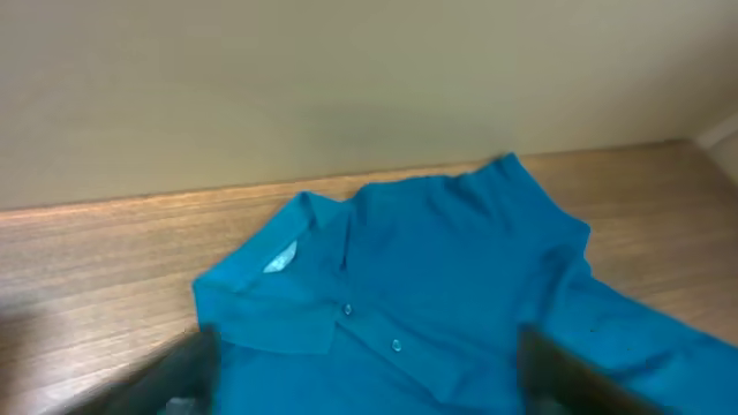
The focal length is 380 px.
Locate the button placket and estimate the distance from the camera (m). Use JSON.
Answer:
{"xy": [369, 329], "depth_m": 0.378}

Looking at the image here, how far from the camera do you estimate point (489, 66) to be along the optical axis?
1.266 ft

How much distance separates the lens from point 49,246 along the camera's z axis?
355 millimetres

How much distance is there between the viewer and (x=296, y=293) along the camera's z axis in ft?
1.245

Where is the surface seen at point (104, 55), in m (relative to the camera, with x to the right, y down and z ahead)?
(-0.184, -0.106, 0.258)

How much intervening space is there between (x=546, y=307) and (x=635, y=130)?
0.396m

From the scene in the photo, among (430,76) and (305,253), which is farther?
(305,253)

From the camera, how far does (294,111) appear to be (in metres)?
0.360

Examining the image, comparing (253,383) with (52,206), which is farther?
(52,206)

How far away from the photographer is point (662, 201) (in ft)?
1.975

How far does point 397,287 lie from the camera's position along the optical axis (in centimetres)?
41.1

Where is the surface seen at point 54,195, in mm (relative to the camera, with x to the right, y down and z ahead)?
(-309, -13, 364)

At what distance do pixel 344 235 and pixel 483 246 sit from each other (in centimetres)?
17.8

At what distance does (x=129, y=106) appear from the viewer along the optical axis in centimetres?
30.1

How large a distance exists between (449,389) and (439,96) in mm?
300

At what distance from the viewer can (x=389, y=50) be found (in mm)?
328

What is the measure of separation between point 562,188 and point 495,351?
0.293 metres

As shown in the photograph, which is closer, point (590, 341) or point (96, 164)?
point (96, 164)
